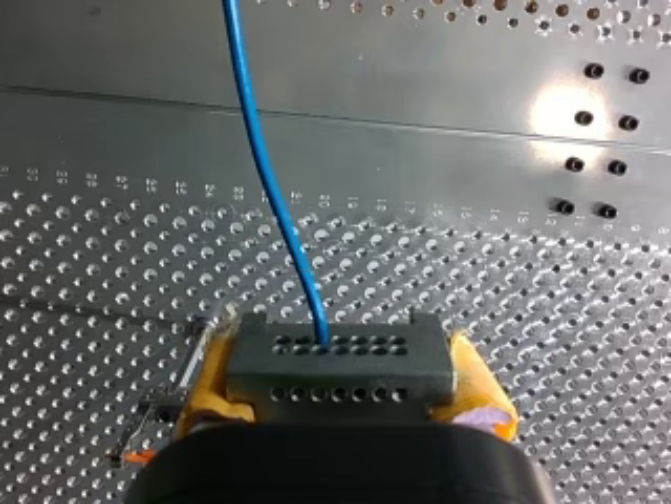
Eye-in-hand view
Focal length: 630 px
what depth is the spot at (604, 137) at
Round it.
I'd say 43 cm.

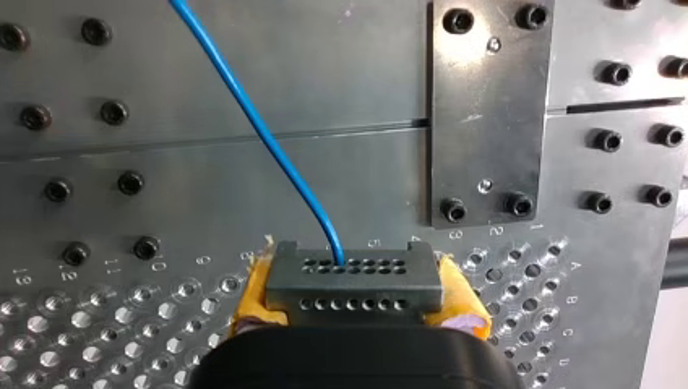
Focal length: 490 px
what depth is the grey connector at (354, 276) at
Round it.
I'd say 12 cm.

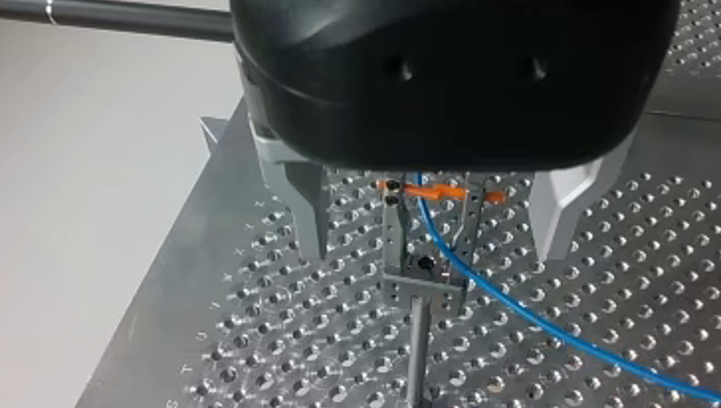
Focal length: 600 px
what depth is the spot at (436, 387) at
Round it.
I'd say 31 cm.

